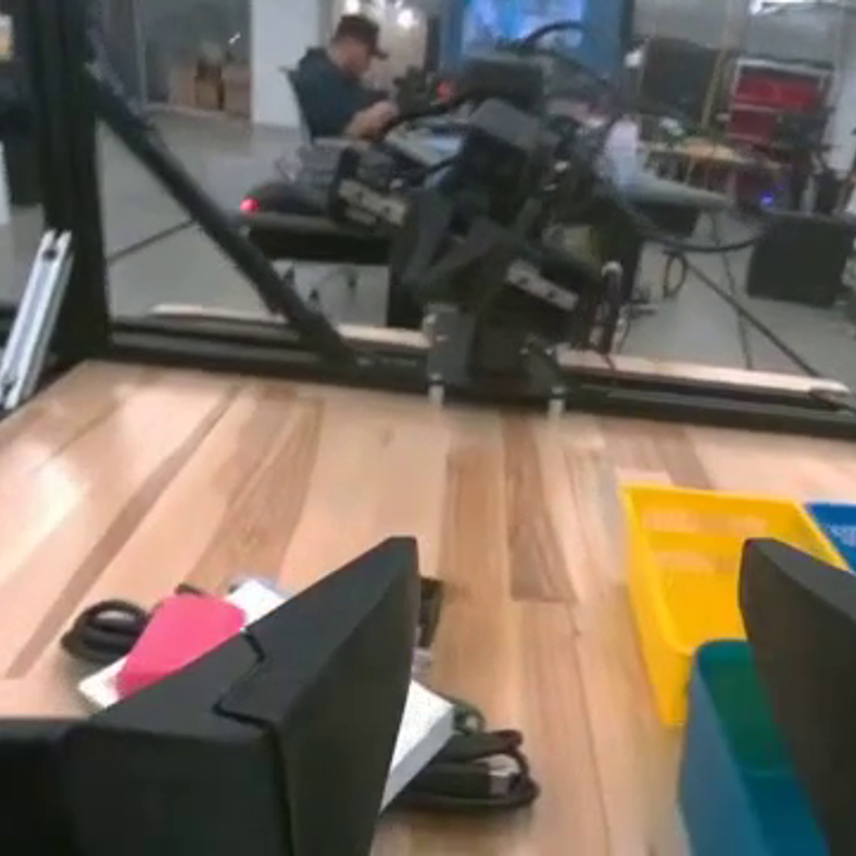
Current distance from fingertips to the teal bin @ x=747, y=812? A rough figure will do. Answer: around 18cm
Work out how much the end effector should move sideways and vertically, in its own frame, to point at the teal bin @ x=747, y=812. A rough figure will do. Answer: right by 6cm; down by 14cm
